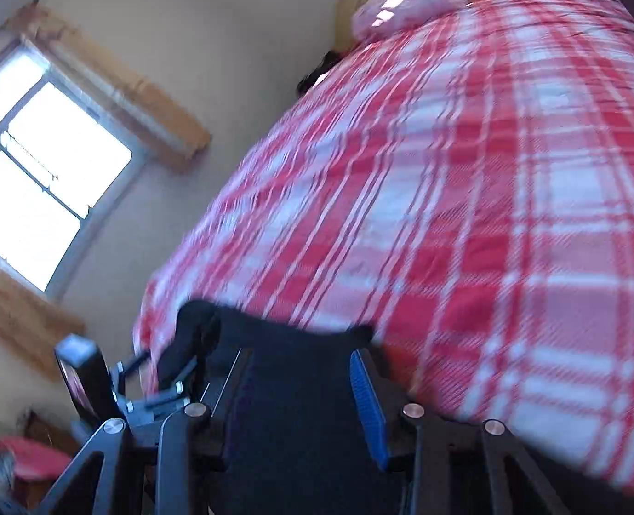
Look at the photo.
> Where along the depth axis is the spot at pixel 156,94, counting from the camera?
About 122.0 centimeters.
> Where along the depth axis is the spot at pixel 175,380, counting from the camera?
About 23.2 centimeters.
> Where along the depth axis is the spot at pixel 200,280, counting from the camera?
About 36.0 centimeters.
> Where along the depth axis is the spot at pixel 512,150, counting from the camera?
About 16.9 centimeters.
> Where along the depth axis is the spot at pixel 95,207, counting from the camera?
About 108.0 centimeters.
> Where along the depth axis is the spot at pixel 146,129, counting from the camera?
About 109.6 centimeters.
